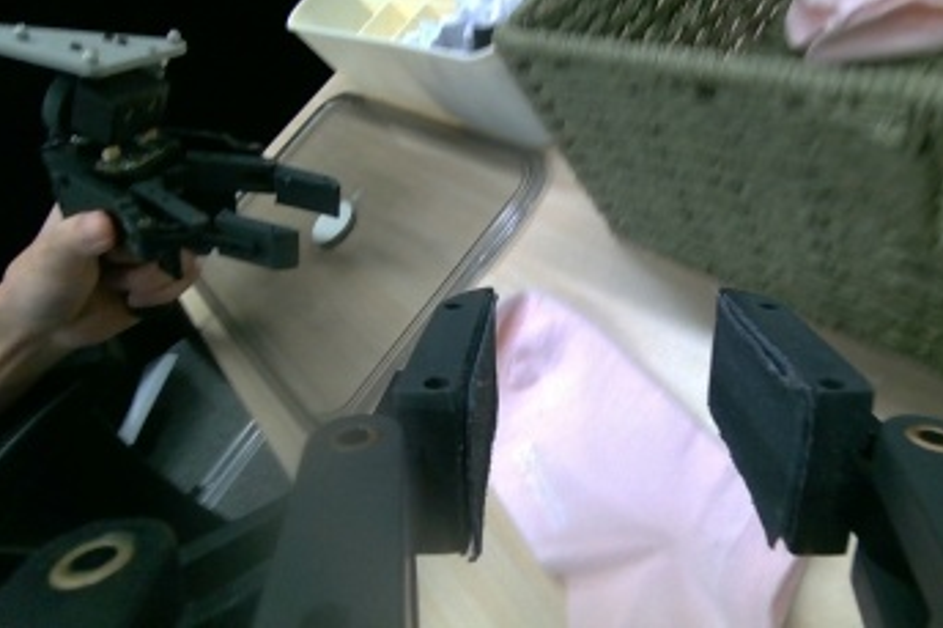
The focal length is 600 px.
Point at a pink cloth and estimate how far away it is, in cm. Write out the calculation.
Pixel: (620, 486)
Endpoints: (527, 537), (699, 425)
Apparent size = sqrt((699 - 527)^2 + (537 - 425)^2) = 205 px
Actual size: about 7.8 cm
Distance from the camera = focal length * actual size / apparent size = 600 * 7.8 / 205 = 22.8 cm
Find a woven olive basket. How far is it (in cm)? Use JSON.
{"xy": [903, 193], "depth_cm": 13.9}
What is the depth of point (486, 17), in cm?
34.1
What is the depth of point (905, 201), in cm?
14.0
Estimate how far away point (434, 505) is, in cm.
7.4
